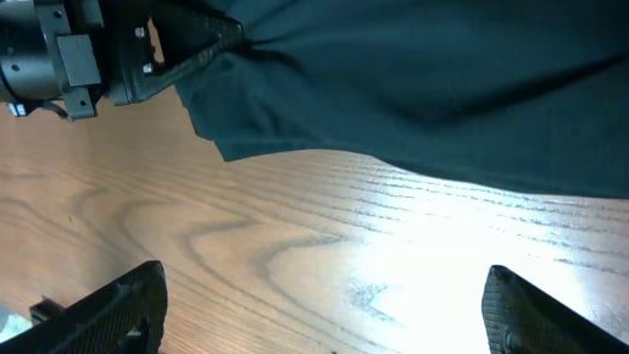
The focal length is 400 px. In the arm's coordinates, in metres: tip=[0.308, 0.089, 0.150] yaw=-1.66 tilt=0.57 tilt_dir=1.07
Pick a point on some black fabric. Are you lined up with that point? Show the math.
Black fabric: pixel (493, 59)
Going straight down, the gripper lands at: (463, 163)
Offset right in the image: about 0.011 m
Offset up in the image: about 0.058 m
Image right, in the arm's axes = (cos(yaw), sin(yaw)) = (cos(-1.66), sin(-1.66)) = (-0.089, -0.996)
Image up, in the arm's axes = (-sin(yaw), cos(yaw)) = (0.996, -0.089)
Move = offset right * image right + offset up * image up = 0.011 * (-0.089, -0.996) + 0.058 * (0.996, -0.089) = (0.057, -0.016) m
Target = tip + move = (0.308, 0.089) + (0.057, -0.016) = (0.365, 0.073) m
Length of the move = sqrt(0.057^2 + (-0.016)^2) = 0.059 m
Lined up (within 0.02 m)? 0.059 >= 0.02, so no
